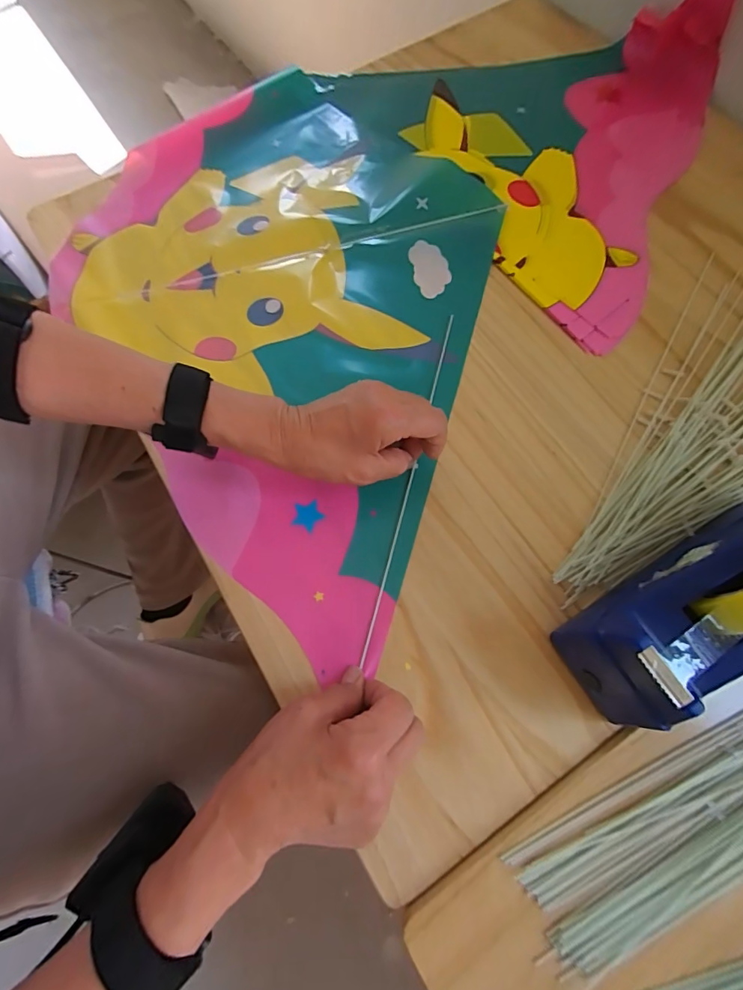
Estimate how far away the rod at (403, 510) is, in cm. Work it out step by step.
Endpoints: (452, 315), (360, 671)
Actual size ~ 32.4 cm
Apparent size = sqrt((452 - 360)**2 + (671 - 315)**2) = 368 px
Focal length ~ 440 px
Depth = focal length * actual size / apparent size = 440 * 32.4 / 368 = 38.7 cm
